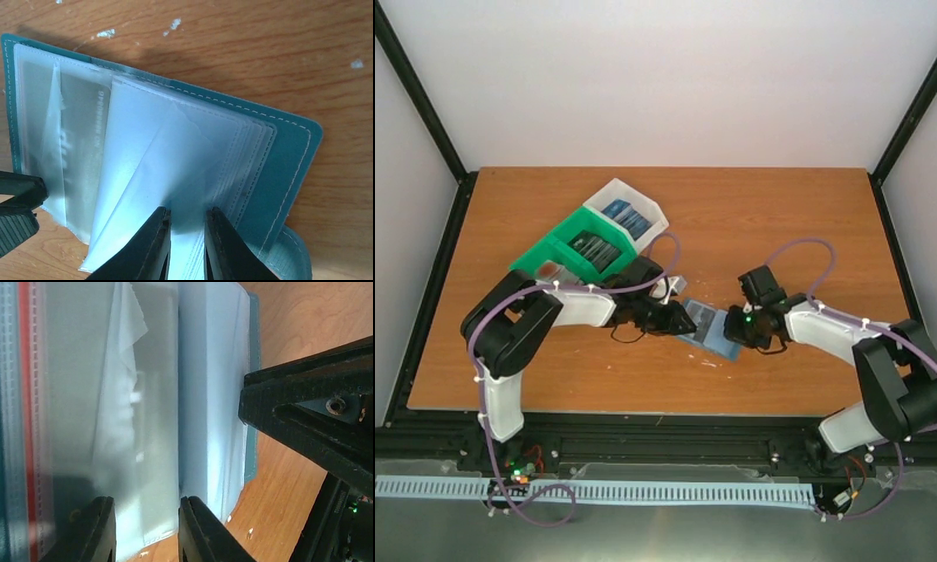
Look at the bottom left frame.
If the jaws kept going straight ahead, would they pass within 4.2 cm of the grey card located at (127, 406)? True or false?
true

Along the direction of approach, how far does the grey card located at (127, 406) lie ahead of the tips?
0.7 in forward.

